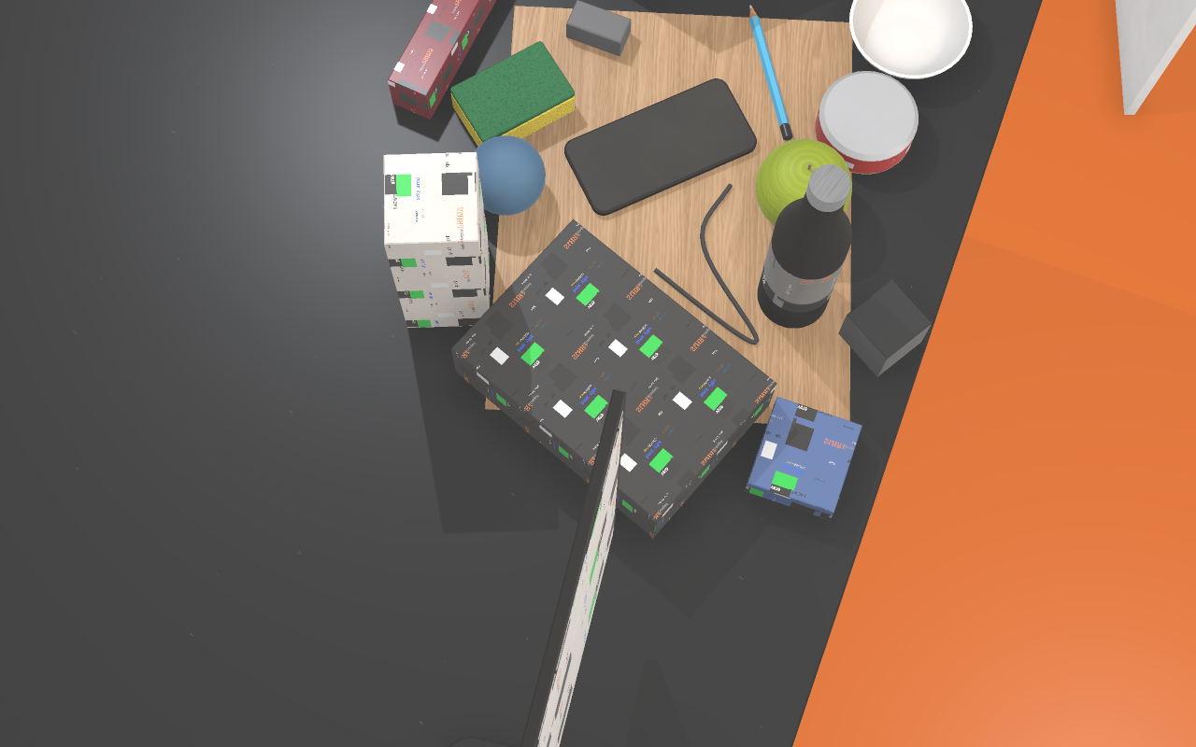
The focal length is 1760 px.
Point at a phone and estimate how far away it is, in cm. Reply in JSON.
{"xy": [660, 147], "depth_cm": 151.3}
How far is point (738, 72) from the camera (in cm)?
154.4
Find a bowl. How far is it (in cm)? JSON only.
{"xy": [911, 35], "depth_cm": 155.3}
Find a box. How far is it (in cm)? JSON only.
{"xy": [804, 458], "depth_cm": 140.9}
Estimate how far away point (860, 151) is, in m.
1.484
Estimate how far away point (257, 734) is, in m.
1.366
